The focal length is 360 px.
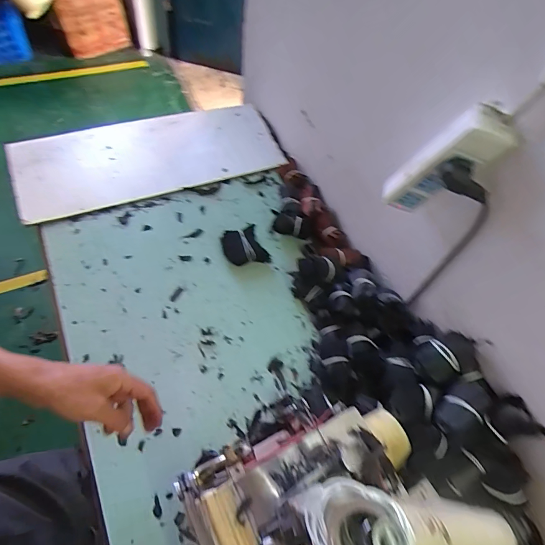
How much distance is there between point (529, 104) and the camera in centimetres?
34.8

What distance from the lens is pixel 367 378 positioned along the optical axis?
1.846 feet

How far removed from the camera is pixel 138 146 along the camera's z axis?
0.781 metres

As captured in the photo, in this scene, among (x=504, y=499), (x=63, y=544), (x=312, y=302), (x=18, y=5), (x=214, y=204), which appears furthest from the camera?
(x=18, y=5)

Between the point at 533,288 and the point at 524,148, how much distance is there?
7.32 inches

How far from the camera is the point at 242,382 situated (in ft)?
1.949

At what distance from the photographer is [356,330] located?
59.8cm

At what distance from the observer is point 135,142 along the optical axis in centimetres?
78.3

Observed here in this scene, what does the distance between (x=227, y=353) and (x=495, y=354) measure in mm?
399

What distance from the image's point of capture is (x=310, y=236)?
748mm

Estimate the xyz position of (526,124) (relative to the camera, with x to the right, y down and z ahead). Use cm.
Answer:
(25.0, -14.6, 35.9)

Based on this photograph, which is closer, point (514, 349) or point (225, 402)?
point (514, 349)

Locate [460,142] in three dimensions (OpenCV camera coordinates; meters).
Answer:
(0.200, -0.139, 0.388)

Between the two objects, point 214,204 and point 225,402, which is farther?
point 214,204

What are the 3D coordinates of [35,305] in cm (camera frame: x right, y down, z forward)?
(-87.7, 12.3, 134.5)

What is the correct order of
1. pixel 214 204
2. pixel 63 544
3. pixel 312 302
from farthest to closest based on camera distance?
pixel 214 204 > pixel 312 302 > pixel 63 544

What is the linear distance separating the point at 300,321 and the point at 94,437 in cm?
36.6

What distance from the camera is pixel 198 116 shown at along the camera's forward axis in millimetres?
844

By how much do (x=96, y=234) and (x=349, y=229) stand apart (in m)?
0.608

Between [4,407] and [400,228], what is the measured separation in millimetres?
1364

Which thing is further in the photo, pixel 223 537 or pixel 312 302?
pixel 312 302

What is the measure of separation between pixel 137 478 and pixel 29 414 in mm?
946

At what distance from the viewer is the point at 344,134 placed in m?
0.781
